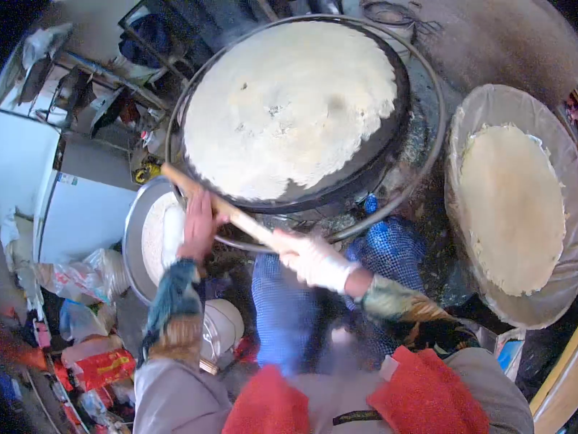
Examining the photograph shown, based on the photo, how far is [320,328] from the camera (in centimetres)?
41.4

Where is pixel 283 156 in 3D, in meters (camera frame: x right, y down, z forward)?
(-0.013, -0.126, 0.453)

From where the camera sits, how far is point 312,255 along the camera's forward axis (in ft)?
1.132

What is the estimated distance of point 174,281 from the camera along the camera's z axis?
340mm

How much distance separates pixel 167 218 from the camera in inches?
31.69

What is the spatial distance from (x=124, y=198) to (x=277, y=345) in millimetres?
1277

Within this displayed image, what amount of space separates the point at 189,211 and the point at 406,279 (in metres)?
0.467

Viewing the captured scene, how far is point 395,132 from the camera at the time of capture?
0.391 meters

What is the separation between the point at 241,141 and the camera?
1.621ft

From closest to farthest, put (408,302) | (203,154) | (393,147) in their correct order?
(408,302) < (393,147) < (203,154)

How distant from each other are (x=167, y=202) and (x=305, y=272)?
0.760 m

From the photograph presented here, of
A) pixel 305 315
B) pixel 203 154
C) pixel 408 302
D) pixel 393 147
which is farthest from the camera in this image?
pixel 203 154

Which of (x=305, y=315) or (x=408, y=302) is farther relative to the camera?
(x=305, y=315)

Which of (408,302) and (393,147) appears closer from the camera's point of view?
(408,302)

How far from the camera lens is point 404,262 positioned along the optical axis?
385 millimetres

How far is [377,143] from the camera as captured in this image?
397mm

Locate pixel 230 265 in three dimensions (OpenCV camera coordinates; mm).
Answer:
(-232, 185, 837)

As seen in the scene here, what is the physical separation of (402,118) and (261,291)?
20.36 inches

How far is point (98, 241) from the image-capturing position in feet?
3.418

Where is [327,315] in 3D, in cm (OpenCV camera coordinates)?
(7.7, 19.9, 41.7)

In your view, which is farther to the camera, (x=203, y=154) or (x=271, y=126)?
(x=203, y=154)

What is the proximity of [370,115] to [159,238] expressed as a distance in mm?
879

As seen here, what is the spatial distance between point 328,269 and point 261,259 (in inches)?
11.00
